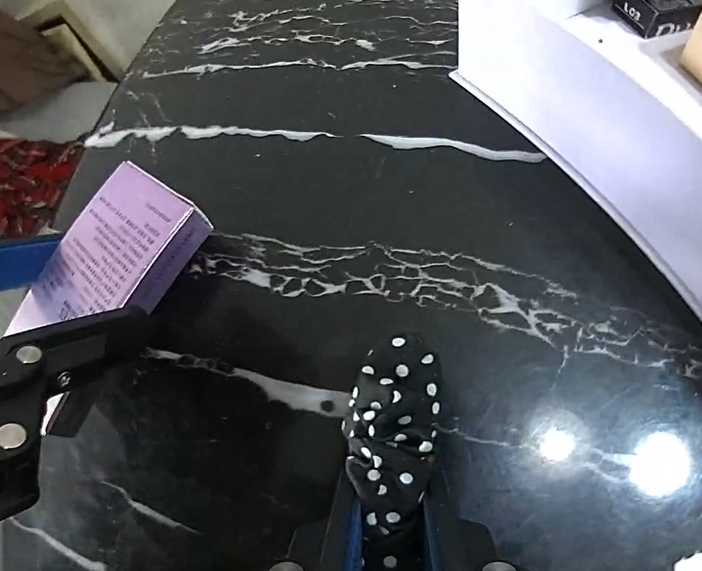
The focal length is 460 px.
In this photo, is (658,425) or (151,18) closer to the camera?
(658,425)

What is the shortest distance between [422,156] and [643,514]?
0.14m

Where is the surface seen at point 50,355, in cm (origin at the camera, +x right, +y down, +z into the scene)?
(-7.9, 1.4, 10.0)

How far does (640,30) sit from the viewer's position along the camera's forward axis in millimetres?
156

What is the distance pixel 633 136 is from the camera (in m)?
0.10

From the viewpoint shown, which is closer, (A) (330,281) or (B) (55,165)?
(A) (330,281)

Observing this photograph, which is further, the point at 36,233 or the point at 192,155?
the point at 36,233

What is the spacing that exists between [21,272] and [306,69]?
13.9 centimetres

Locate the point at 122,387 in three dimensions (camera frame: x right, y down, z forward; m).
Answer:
(-0.085, 0.034, 0.150)

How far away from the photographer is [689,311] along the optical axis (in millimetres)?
121

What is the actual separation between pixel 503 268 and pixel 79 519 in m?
0.18

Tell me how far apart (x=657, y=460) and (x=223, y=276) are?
155 mm

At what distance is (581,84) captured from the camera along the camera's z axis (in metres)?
0.11

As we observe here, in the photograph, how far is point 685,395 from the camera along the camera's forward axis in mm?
112

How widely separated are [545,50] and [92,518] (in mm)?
219

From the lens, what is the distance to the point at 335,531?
7.9cm

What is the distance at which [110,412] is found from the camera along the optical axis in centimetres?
14.8

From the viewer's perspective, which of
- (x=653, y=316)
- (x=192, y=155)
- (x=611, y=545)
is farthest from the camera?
(x=192, y=155)

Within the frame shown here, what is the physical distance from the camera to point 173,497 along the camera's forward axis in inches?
5.25

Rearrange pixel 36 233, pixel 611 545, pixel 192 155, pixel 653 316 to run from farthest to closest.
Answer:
pixel 36 233 > pixel 192 155 > pixel 653 316 > pixel 611 545

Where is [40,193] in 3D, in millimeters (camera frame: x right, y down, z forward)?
(-476, -162, 578)

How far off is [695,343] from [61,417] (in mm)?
208

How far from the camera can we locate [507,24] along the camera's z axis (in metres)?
0.12
